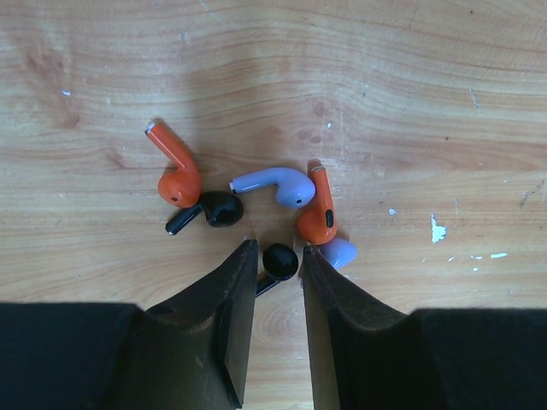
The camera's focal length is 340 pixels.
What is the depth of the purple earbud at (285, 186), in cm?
13.0
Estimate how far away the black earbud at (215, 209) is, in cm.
13.7
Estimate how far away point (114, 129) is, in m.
0.119
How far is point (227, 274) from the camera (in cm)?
10.2
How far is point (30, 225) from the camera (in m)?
0.133
